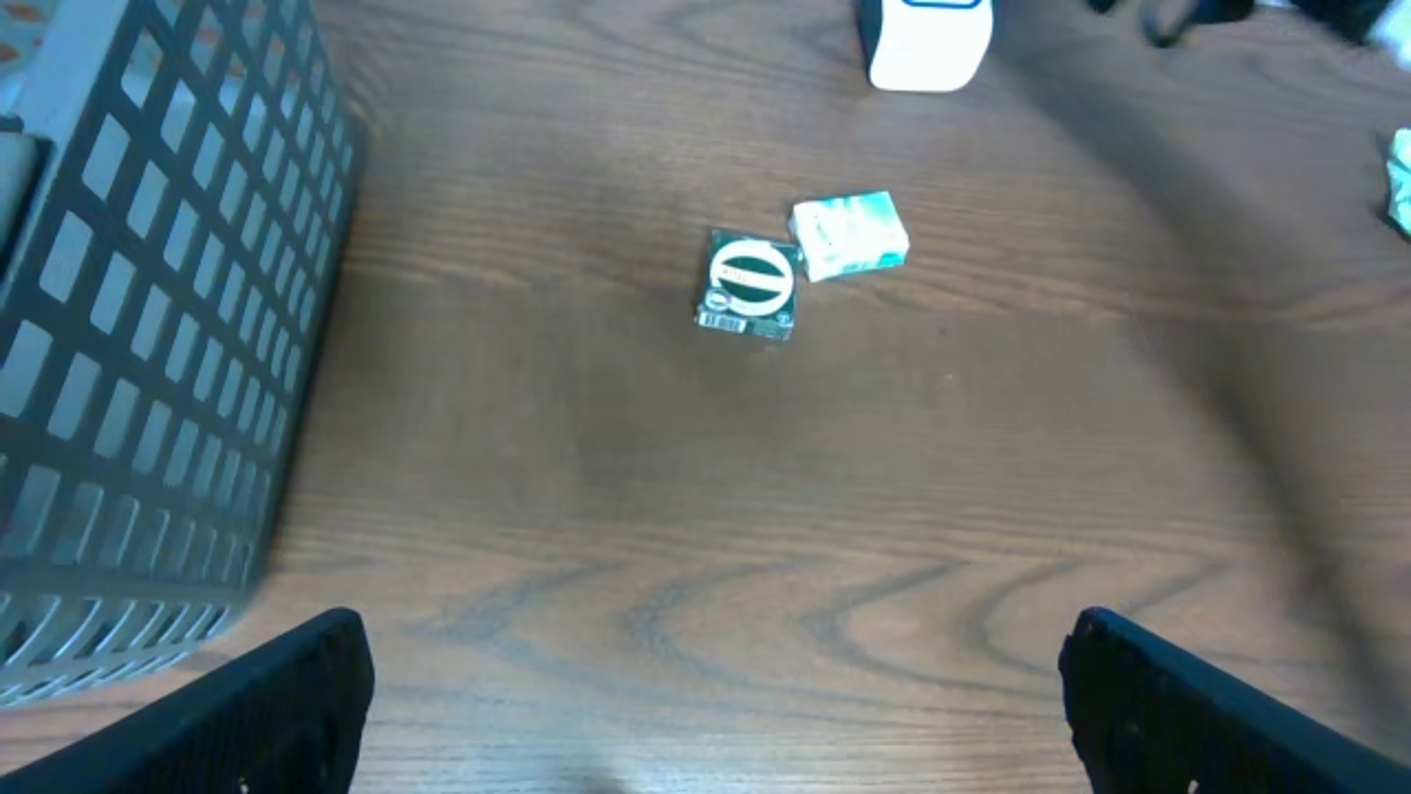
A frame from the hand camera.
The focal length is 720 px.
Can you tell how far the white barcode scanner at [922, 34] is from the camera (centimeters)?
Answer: 53.7 cm
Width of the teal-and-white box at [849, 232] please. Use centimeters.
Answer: 7.4 cm
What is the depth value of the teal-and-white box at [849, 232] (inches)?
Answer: 19.4 in
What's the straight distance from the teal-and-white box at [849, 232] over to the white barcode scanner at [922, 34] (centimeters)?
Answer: 17.9 cm
